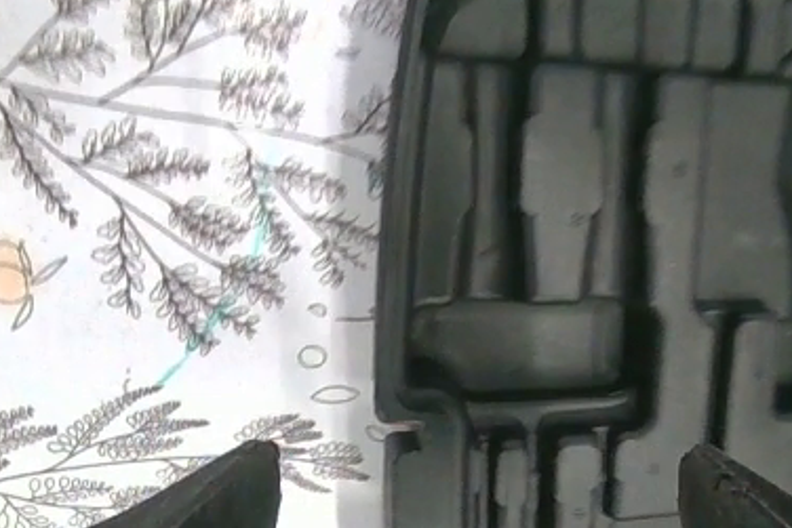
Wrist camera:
From the fingertips, the distance to the tool case at (731, 190) comes to 3.9 inches.
